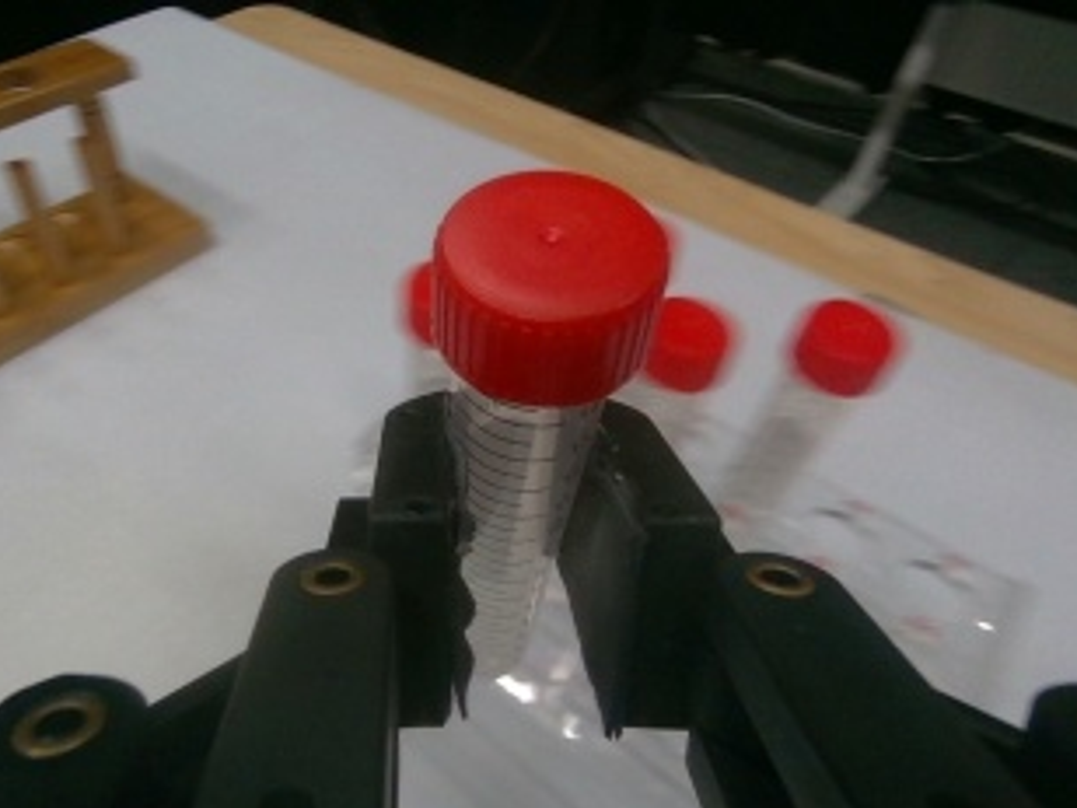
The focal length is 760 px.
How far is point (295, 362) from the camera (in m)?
0.33
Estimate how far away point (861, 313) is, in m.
0.16
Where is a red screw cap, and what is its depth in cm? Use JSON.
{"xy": [690, 334], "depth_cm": 15.9}
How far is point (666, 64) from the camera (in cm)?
174.1
